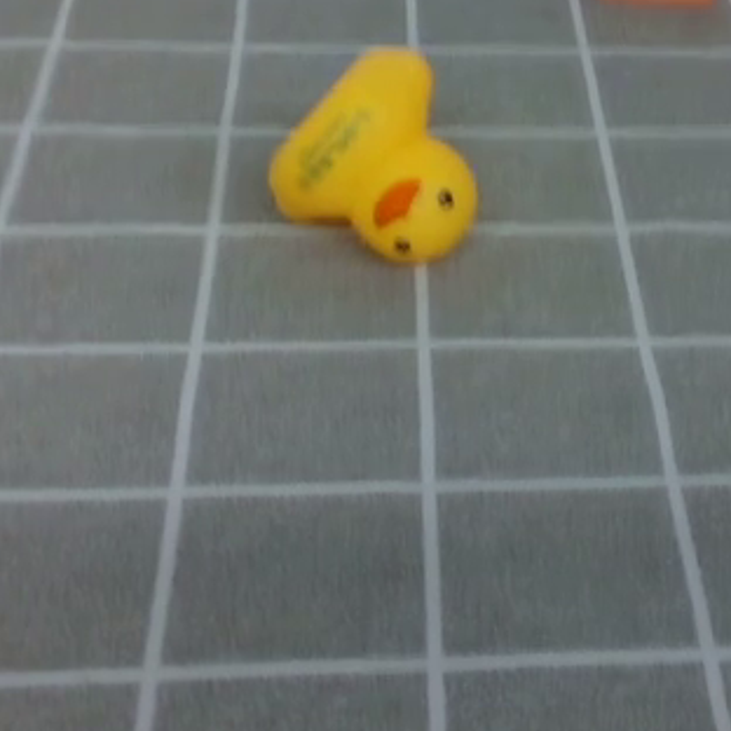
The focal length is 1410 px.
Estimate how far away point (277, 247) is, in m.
0.337
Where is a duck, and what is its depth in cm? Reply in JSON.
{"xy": [361, 162], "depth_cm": 31.4}
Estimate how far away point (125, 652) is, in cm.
25.2
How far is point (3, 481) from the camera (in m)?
0.280
